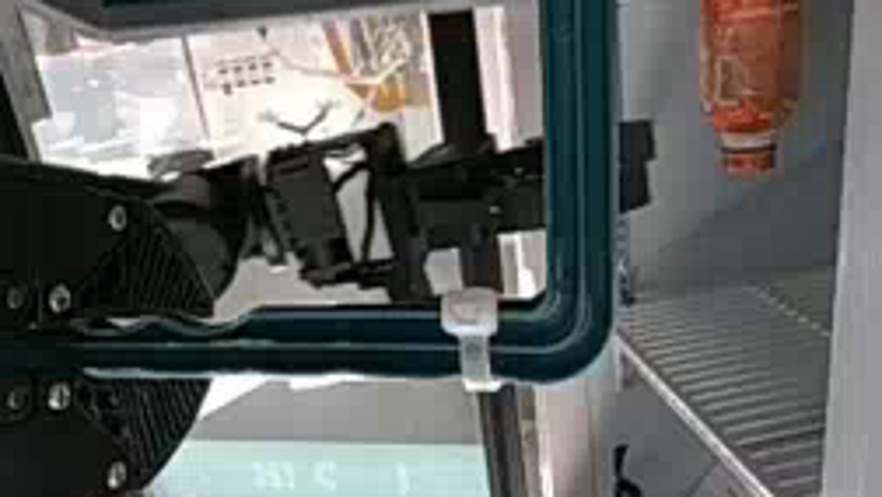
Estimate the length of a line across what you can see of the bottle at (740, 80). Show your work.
Actual size ≈ 6.4 cm
Edges: (701, 80), (799, 80)
Size in pixels = 799 - 701 = 98 px
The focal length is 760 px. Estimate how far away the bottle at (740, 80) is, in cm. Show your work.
Distance from the camera = focal length × actual size / size in pixels = 760 × 6.4 / 98 = 49.6 cm
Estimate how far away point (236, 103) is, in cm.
79.7
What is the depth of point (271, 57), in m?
0.771
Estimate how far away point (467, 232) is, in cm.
46.4
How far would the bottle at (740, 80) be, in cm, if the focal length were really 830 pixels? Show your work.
Distance from the camera = focal length × actual size / size in pixels = 830 × 6.4 / 98 = 54.2 cm
